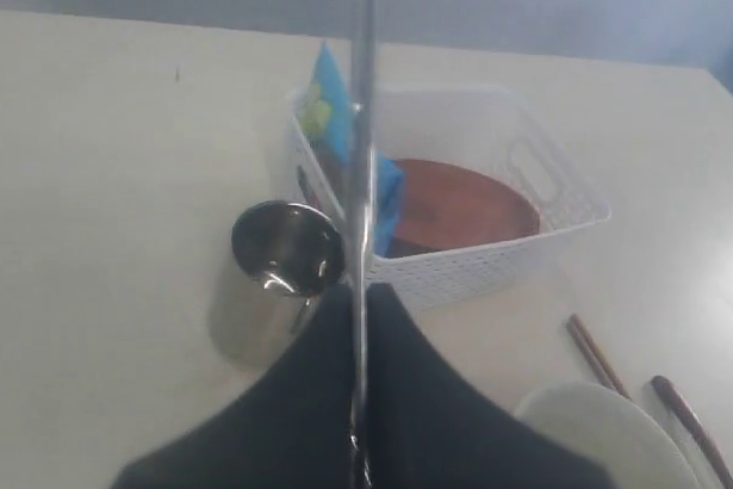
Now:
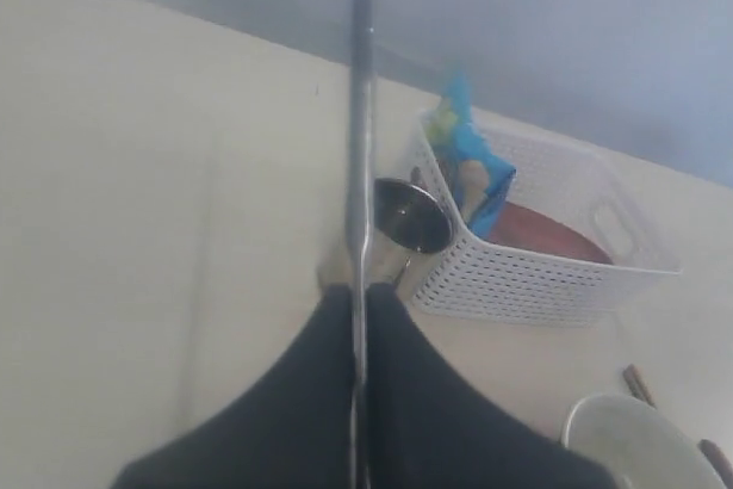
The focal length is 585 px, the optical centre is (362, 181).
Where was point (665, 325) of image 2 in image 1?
[602, 251]
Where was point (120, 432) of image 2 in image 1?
out of view
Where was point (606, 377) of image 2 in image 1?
[548, 337]
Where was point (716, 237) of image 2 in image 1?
[643, 128]
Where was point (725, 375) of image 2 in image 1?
[668, 289]
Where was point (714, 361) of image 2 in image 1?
[656, 278]
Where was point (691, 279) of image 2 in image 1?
[623, 187]
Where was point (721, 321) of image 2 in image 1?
[658, 227]
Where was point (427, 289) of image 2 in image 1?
hidden
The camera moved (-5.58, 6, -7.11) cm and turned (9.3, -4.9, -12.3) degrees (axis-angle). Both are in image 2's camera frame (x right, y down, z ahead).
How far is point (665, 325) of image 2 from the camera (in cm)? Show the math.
Match in image 1: (602, 251)
Lens distortion: small
With the camera's turn undone = (602, 251) rotated by (-9.3, 4.9, 12.3) degrees = (641, 415)
Shift in y = 415 − 325 = 90 px
Pixels from centre = 415 − 181 = 234 px
Depth = (focal length × move down − pixels from centre × move ahead) / shift = (585 × 6 − 234 × (-7.11)) / 90 = (3510 − (-1663.74)) / 90 = 5173.74 / 90 = 57.5 cm
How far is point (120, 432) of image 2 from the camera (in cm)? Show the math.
Match in image 1: out of view, so can't triangulate
Depth by eye ≈ 29.3 cm
